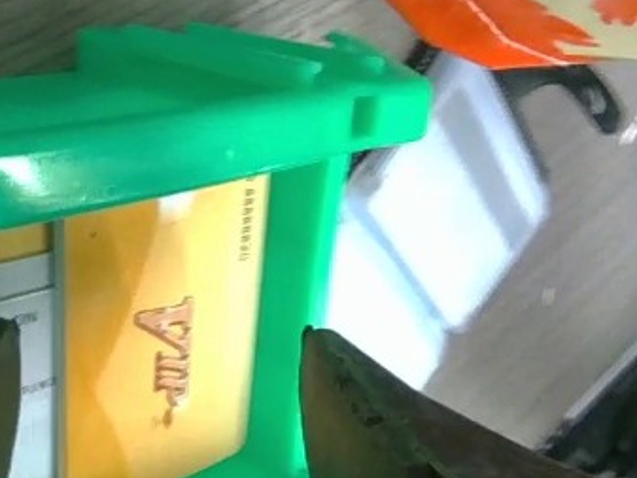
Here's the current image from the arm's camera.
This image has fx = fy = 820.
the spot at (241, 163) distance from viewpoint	4.7 inches
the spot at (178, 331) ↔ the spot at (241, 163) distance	2.7 inches
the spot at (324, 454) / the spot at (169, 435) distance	2.9 inches
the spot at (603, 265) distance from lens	16.9 inches
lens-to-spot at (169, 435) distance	7.3 inches
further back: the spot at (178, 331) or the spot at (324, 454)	the spot at (178, 331)
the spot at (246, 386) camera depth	7.9 inches
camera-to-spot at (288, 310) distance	7.5 inches
